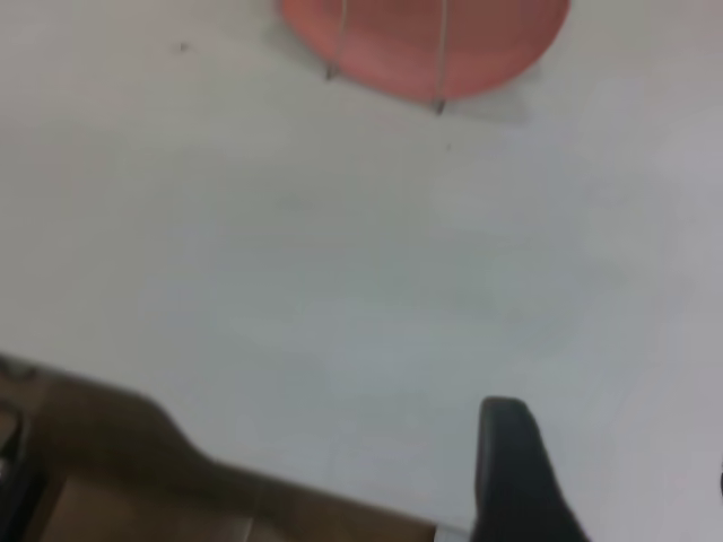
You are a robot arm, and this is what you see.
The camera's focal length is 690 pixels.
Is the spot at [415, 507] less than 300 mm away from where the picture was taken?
no
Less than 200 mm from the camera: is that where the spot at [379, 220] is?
no
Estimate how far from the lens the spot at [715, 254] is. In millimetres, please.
469
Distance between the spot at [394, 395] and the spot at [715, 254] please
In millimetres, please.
241
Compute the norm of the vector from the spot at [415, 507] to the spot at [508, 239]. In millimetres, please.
186
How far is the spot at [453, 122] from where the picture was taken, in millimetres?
500
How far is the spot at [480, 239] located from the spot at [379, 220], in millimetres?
70
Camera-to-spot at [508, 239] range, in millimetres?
466
